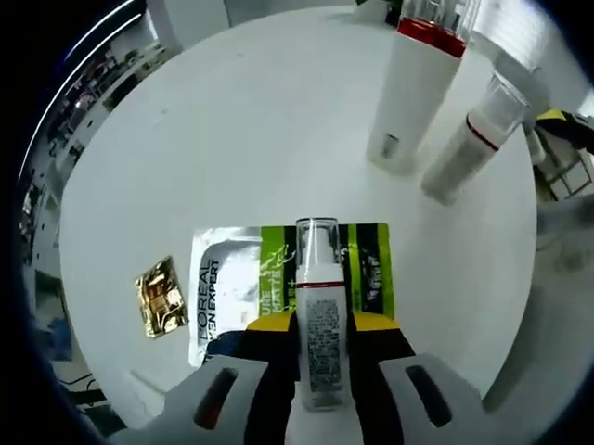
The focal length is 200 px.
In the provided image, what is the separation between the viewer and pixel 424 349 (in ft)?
0.383

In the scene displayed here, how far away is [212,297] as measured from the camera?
13.1 cm

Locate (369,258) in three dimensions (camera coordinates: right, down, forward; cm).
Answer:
(3.9, 2.1, 13.9)

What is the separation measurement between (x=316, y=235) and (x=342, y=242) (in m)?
0.029

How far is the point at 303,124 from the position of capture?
18.8 centimetres

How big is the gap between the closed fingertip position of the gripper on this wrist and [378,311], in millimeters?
48

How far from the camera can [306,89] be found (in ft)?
0.697

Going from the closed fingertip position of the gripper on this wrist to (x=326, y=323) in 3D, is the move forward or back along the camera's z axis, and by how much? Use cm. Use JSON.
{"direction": "back", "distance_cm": 2.7}

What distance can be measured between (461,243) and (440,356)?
0.102m

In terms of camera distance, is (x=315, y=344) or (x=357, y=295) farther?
(x=357, y=295)

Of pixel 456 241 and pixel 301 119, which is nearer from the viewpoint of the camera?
pixel 456 241

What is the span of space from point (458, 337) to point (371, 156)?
186 mm

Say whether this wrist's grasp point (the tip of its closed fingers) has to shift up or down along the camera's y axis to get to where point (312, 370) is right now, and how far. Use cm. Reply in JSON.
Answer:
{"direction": "down", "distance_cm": 2.7}

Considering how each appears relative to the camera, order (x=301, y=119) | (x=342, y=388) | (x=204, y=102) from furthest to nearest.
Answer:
(x=204, y=102) > (x=301, y=119) > (x=342, y=388)

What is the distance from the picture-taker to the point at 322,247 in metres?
0.118

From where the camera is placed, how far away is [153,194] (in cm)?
16.7

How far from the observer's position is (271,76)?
23.0 centimetres

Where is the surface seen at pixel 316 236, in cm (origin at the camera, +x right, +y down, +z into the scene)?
(0.1, 0.5, 12.2)

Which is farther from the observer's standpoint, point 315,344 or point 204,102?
point 204,102

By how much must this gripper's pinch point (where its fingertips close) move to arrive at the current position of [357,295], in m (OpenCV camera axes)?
(0.032, -0.004, 0.006)

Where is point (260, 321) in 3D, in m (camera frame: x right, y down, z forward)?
(-0.029, 0.048, 0.091)

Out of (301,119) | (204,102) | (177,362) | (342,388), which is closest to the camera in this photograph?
(342,388)

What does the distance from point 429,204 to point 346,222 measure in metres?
0.081

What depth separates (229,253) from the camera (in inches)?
5.64

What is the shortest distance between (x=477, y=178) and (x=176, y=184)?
0.339 meters

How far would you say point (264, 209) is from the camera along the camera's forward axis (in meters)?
0.156
